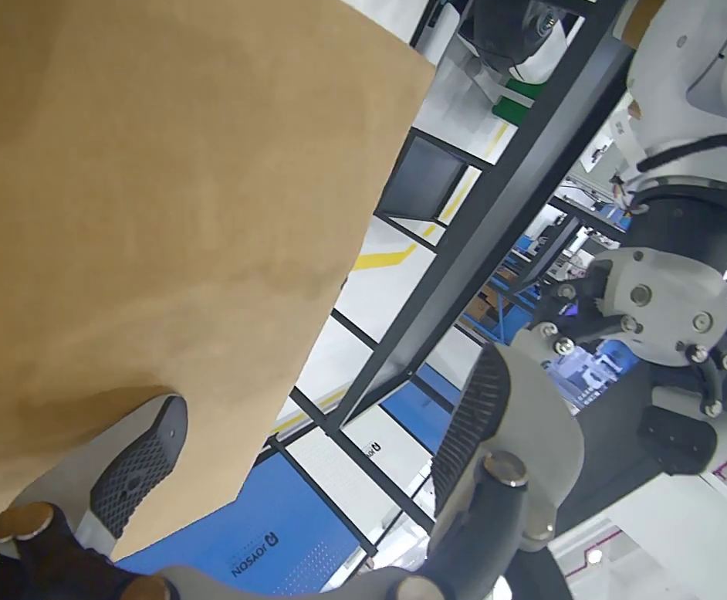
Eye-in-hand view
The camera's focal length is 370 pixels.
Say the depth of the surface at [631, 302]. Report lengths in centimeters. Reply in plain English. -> The surface at [631, 302] has a depth from the camera of 22 centimeters.
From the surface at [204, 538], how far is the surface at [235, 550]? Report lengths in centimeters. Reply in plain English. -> Taking depth into account, the surface at [204, 538] and the surface at [235, 550] are 20 centimeters apart.
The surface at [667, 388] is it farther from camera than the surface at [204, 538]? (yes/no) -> No
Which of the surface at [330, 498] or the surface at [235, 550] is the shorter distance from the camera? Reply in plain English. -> Of the surface at [330, 498] and the surface at [235, 550], nearest the camera position is the surface at [235, 550].
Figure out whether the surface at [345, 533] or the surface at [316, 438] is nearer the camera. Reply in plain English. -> Between the surface at [316, 438] and the surface at [345, 533], the one more in the foreground is the surface at [345, 533].
